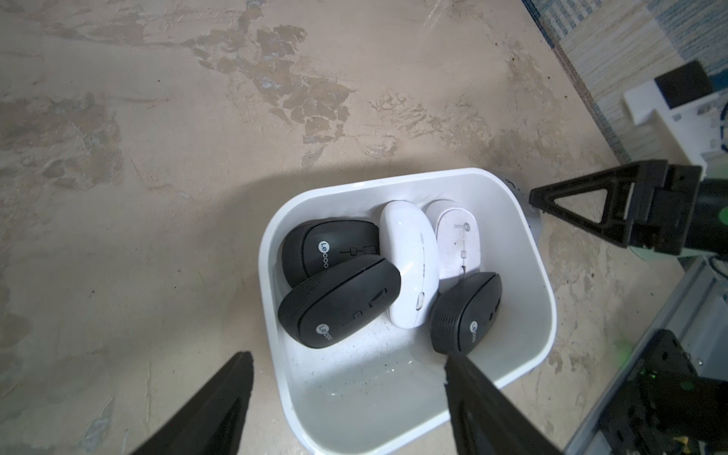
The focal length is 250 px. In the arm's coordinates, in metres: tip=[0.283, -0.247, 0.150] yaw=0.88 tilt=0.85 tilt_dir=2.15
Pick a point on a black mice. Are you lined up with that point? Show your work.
Black mice: pixel (338, 303)
Where the gripper would land if lowered straight down: (312, 342)
Offset right in the image ≈ 0.014 m
Offset up in the image ≈ 0.024 m
Image right, in the arm's axes = (cos(yaw), sin(yaw)) = (cos(0.88), sin(0.88)) = (0.637, 0.771)
Image up, in the arm's axes = (-sin(yaw), cos(yaw)) = (-0.771, 0.637)
Move = offset right · image right + offset up · image up = 0.014 · (0.637, 0.771) + 0.024 · (-0.771, 0.637) = (-0.010, 0.026) m
New position = tip + move = (0.283, -0.247) + (-0.010, 0.026) = (0.273, -0.221) m
Length of the move = √((-0.010)² + 0.026²) = 0.028 m
Lined up (within 0.02 m)? 0.028 ≥ 0.02, so no
